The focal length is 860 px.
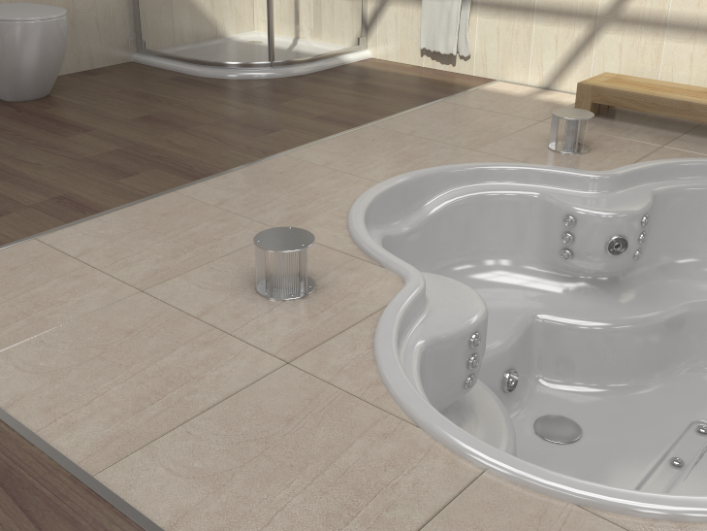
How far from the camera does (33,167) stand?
2.94 meters

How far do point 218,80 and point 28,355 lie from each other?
8.33ft

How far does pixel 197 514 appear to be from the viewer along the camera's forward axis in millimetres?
1403

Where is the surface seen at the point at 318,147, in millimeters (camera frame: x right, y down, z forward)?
(-130, -439, 3174)

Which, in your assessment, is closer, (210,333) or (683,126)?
(210,333)

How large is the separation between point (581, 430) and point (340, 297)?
1035 mm

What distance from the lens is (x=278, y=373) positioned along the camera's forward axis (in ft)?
5.86

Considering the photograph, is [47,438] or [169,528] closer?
[169,528]

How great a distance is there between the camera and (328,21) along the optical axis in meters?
4.30

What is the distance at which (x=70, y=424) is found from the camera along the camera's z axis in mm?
1617

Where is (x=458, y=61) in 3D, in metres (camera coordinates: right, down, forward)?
(0.52, -1.01, 4.26)

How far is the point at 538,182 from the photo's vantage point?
9.64 feet

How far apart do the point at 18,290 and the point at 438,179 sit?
1.42 m

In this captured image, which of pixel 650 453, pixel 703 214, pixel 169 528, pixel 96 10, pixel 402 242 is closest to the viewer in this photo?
pixel 169 528

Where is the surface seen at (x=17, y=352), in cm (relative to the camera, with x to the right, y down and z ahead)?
(-73, 19, 184)

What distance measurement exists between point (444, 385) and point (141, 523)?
3.04 ft

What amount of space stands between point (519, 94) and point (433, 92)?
1.27 feet

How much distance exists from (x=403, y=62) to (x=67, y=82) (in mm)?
1699

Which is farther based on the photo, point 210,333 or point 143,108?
point 143,108

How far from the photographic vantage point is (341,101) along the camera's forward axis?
3.77 metres

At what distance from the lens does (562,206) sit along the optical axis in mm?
2817

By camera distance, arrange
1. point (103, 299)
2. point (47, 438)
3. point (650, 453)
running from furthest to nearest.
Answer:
1. point (650, 453)
2. point (103, 299)
3. point (47, 438)

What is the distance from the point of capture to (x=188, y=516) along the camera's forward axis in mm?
1399
